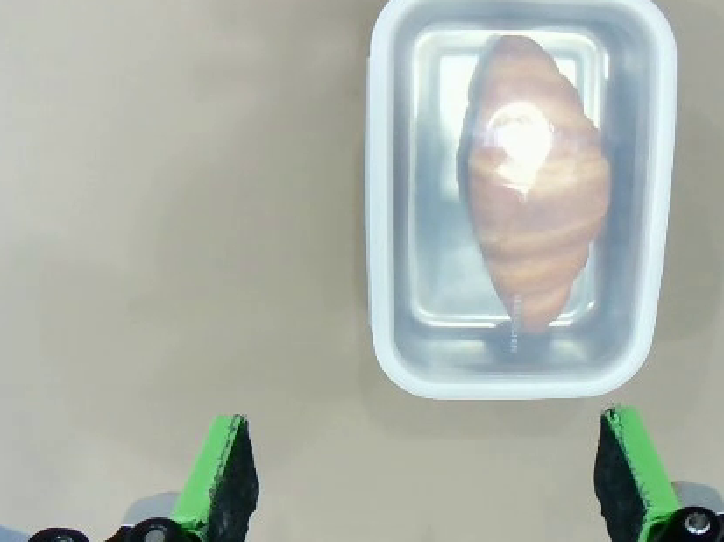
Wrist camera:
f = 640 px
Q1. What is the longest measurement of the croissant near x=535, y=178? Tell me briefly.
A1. close to 13 cm

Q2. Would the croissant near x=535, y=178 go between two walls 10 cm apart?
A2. yes

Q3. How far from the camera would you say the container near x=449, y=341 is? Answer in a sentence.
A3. It's roughly 35 cm from the lens.

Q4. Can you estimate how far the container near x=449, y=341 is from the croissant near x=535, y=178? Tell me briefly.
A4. ~11 cm

